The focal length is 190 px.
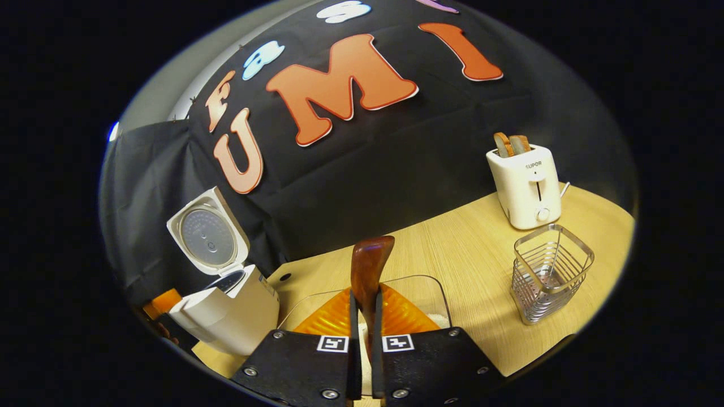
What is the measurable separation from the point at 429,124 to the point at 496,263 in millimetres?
394

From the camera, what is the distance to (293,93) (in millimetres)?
401

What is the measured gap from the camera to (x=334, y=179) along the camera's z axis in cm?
51.5

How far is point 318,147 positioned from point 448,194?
406mm

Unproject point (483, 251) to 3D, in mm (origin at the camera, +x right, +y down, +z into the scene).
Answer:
(241, 99, 297)

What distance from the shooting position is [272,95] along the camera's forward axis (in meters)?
0.410

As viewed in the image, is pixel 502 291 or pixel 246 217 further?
pixel 246 217

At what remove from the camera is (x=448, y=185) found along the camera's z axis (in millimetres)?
476

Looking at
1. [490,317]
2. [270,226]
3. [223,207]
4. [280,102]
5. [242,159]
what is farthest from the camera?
[270,226]

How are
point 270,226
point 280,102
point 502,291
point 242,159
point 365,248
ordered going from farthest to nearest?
point 270,226
point 242,159
point 280,102
point 502,291
point 365,248

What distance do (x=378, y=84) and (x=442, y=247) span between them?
48.6 cm

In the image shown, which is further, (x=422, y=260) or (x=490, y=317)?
(x=422, y=260)

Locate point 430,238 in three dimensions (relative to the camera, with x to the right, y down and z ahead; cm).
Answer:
(17.3, 9.1, 44.6)

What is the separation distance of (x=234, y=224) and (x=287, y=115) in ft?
1.246

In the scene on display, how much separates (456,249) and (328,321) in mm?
349

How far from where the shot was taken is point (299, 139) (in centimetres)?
46.8

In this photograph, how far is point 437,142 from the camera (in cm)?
42.0

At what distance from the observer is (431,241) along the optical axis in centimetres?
43.0

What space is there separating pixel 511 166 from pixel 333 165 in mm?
441

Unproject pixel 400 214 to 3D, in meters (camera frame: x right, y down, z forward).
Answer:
(0.111, 0.024, 0.547)

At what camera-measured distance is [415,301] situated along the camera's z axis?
10.47 inches

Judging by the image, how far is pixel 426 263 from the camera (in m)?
0.360

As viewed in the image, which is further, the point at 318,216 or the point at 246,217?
the point at 246,217
